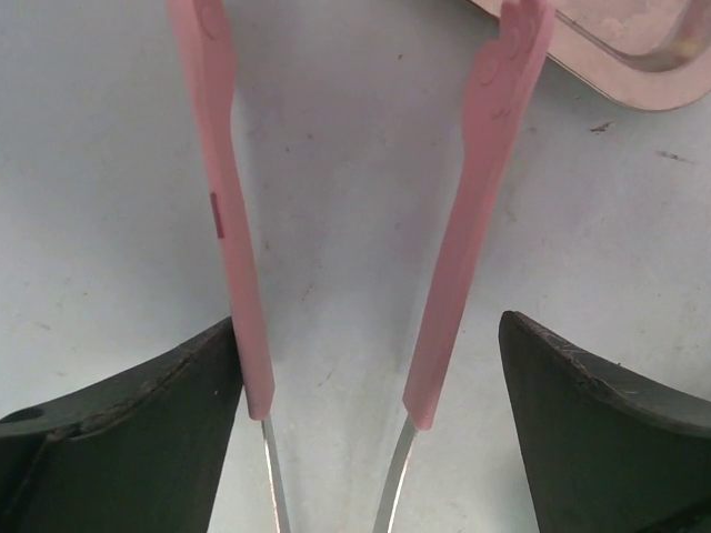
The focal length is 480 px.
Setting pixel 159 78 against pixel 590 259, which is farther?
pixel 590 259

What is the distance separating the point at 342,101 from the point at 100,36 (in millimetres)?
70

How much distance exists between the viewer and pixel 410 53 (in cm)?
14.9

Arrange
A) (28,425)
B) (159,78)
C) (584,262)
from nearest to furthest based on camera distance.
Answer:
1. (28,425)
2. (159,78)
3. (584,262)

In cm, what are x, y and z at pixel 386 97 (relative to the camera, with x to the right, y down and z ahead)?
(1.0, -5.3, 15.0)

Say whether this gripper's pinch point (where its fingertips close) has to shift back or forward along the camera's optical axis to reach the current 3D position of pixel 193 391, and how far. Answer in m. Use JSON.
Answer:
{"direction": "back", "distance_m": 0.041}

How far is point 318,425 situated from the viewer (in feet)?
0.539

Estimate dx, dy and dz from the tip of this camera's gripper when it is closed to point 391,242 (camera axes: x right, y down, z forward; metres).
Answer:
(0.007, -0.026, 0.009)

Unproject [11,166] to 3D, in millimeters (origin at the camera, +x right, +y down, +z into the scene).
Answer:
(-97, -28, 139)

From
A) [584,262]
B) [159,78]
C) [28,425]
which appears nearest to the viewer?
[28,425]

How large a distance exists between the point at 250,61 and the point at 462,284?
94 millimetres

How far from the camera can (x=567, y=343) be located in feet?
0.372

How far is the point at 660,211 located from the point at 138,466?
182mm

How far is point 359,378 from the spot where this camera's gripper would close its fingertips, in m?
0.025

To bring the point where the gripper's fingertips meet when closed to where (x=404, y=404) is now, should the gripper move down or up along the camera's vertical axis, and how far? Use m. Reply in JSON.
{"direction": "down", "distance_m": 0.030}

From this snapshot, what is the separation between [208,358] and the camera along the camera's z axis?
117 millimetres

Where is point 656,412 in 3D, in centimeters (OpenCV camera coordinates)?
(4.7, 2.3, 7.1)

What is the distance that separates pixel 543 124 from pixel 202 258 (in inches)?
4.74

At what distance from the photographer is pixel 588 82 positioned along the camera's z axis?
150 mm

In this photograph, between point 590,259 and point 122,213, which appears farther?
point 590,259

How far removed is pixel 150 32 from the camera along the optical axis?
5.44 inches

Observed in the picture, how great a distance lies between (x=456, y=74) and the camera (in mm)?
152

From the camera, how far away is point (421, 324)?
160 millimetres

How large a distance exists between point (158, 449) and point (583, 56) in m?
0.160

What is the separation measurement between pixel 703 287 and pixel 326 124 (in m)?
0.157

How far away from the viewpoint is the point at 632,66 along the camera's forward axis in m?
0.153

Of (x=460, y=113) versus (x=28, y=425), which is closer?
(x=28, y=425)
